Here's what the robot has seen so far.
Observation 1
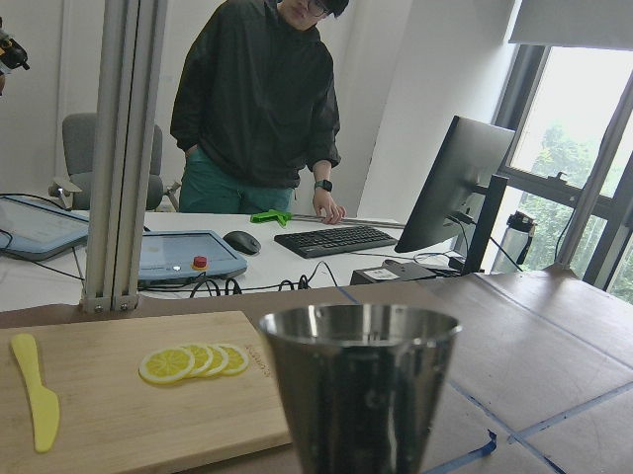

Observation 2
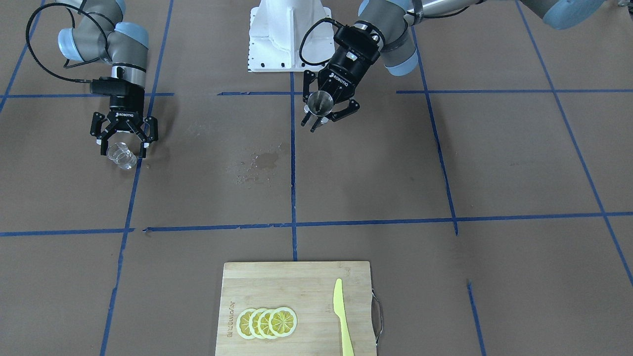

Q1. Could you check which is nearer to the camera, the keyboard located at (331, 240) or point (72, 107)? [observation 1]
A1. The keyboard located at (331, 240).

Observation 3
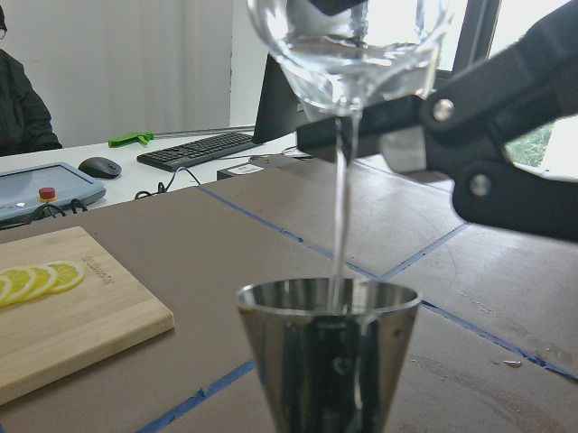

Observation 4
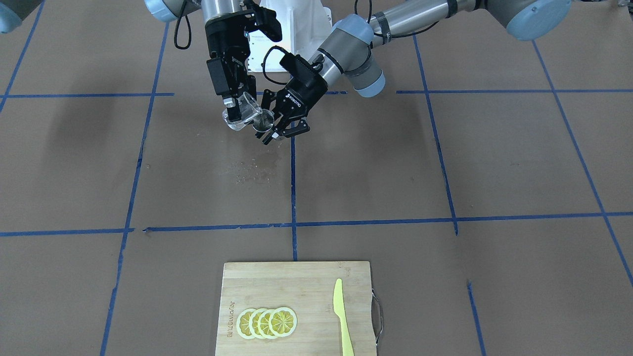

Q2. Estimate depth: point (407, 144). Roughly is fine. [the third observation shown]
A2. 16 cm.

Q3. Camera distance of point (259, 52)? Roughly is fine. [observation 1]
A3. 142 cm.

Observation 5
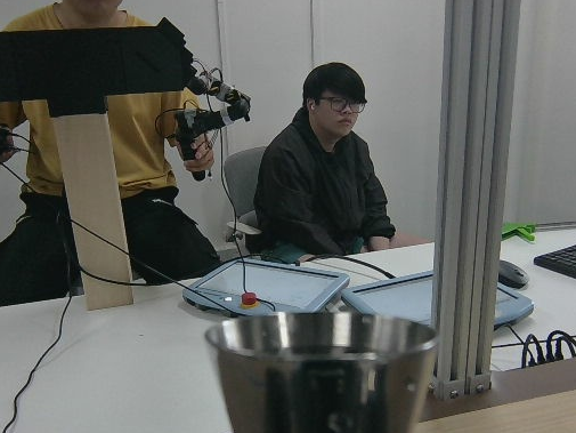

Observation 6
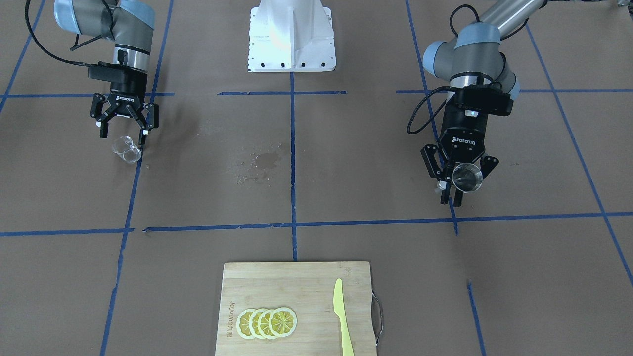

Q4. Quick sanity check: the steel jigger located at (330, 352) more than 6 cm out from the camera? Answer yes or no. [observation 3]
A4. Yes.

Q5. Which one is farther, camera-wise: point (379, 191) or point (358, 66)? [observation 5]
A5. Point (358, 66).

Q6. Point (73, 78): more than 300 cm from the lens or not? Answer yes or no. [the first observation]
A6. No.

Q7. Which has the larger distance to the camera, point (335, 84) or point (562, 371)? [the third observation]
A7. Point (562, 371).

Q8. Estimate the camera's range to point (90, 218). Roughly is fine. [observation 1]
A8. 56 cm.

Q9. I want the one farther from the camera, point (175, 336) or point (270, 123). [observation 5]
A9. Point (270, 123).

